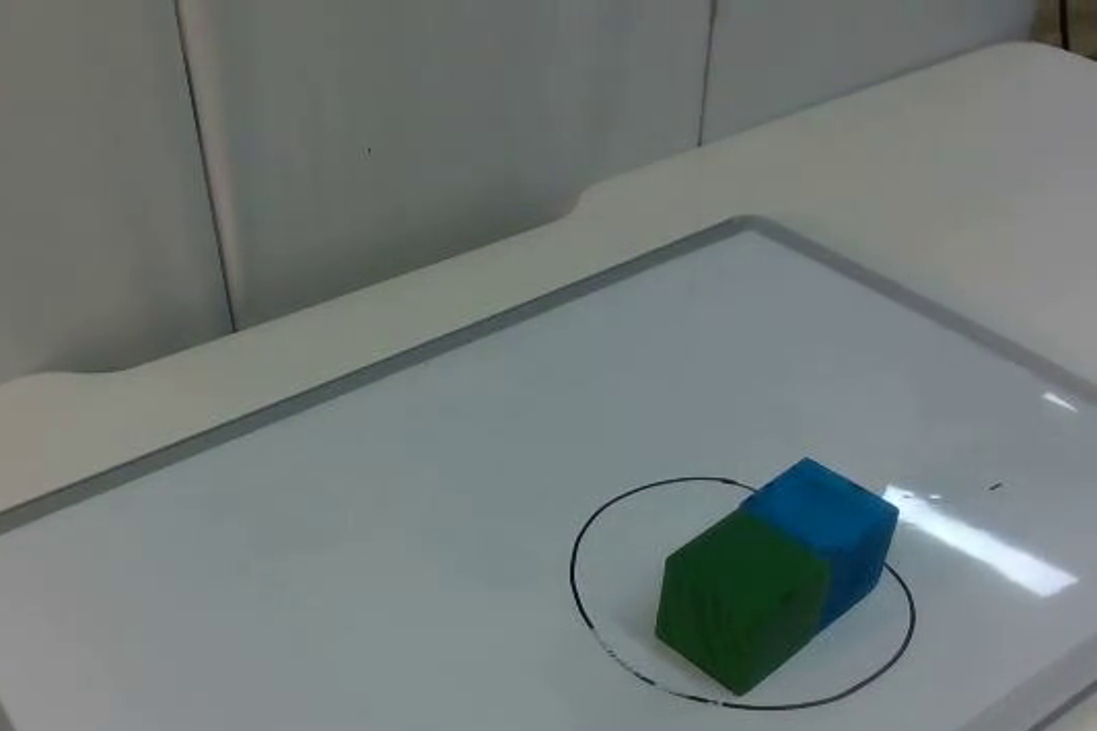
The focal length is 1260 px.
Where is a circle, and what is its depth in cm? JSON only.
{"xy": [729, 484], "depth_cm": 63.1}
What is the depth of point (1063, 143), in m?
0.934
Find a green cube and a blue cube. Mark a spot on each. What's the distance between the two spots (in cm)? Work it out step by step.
Green cube: at (741, 585), depth ≈ 50.2 cm
Blue cube: at (811, 503), depth ≈ 53.8 cm
Difference in the image plane ≈ 5.0 cm
Depth difference = 53.8 − 50.2 = 3.6 cm
Distance = √(difference in the image plane² + depth difference²) = √(5.0² + 3.6²) = 6.2 cm
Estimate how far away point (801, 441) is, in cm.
65.7
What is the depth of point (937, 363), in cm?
70.9
